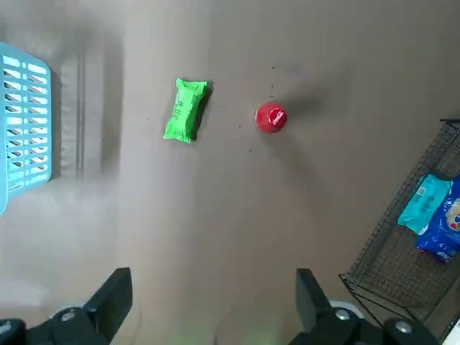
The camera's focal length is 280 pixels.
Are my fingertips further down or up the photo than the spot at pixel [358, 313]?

Up.

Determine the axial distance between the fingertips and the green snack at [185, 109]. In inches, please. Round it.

16 in.

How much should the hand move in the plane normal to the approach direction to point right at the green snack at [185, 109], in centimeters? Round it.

8 cm left, 13 cm up.

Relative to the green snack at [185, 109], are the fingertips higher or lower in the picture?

Lower.

